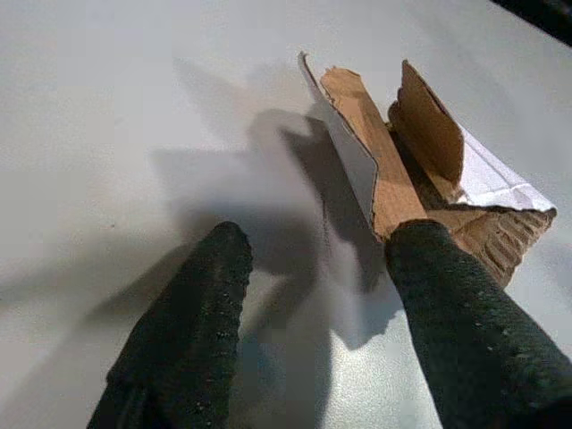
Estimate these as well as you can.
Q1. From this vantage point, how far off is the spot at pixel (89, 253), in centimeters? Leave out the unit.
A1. 9.7

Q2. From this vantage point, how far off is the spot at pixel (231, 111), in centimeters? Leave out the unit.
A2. 14.4

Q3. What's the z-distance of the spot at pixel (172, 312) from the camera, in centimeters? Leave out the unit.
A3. 6.8

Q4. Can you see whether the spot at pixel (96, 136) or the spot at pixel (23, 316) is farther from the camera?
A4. spot at pixel (96, 136)

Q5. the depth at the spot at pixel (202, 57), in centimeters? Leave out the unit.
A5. 15.5

